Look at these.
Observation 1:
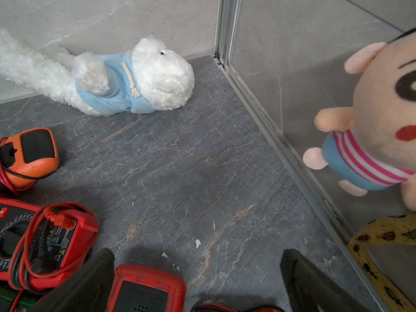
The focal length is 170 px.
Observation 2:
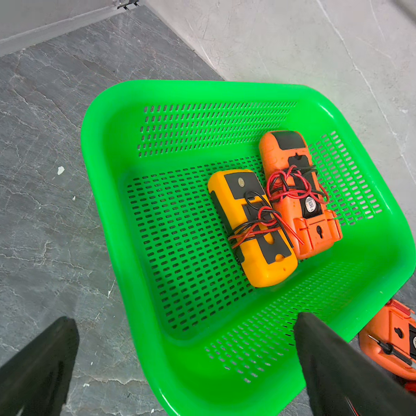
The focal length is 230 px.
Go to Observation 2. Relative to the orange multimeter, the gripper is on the left.
